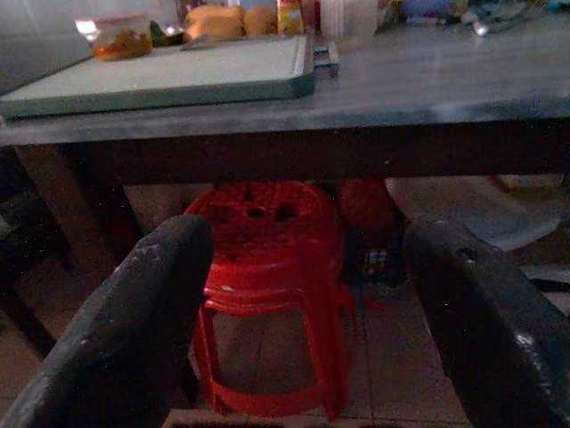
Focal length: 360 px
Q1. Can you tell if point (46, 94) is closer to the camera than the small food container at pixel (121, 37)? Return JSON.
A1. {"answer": true}

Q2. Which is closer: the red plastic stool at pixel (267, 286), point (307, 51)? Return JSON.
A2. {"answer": "point (307, 51)"}

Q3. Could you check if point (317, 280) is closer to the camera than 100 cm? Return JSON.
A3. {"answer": true}

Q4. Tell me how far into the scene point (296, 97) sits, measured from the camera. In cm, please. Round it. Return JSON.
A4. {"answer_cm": 40}

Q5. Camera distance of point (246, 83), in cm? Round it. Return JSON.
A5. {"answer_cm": 39}

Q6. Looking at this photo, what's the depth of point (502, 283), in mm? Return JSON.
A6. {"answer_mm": 66}

